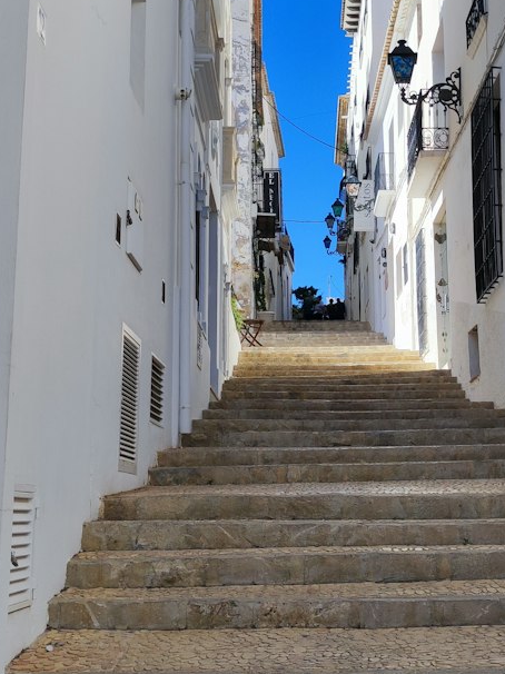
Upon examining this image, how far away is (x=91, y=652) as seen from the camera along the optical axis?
4093 mm

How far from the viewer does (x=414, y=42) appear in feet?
62.5

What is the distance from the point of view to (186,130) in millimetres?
9251

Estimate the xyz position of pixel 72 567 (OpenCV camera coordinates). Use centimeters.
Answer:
(-78, 101, 489)

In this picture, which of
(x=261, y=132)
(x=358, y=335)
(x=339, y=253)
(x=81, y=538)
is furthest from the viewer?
(x=339, y=253)

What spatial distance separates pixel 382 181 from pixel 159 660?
20.7 meters

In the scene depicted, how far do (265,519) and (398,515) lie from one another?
0.70 m

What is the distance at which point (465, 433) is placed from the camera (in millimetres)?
8396

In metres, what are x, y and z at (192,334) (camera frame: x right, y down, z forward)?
(-0.51, -0.03, 9.46)

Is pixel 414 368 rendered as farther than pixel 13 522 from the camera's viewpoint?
Yes

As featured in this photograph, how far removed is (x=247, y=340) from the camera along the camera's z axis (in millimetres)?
20510

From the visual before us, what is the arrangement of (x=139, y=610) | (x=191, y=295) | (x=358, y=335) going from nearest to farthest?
(x=139, y=610) → (x=191, y=295) → (x=358, y=335)

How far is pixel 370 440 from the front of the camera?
8196 mm

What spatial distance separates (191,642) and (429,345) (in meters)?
11.9

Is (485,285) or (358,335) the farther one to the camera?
(358,335)

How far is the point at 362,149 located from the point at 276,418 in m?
21.2

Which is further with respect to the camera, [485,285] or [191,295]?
[485,285]

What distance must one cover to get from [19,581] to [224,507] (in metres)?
2.03

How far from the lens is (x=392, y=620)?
173 inches

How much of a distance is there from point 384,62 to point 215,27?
12517 millimetres

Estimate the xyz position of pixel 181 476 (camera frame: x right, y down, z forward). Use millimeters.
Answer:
(-445, 894, 7069)

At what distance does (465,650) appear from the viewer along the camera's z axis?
155 inches

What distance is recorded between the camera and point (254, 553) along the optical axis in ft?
16.5
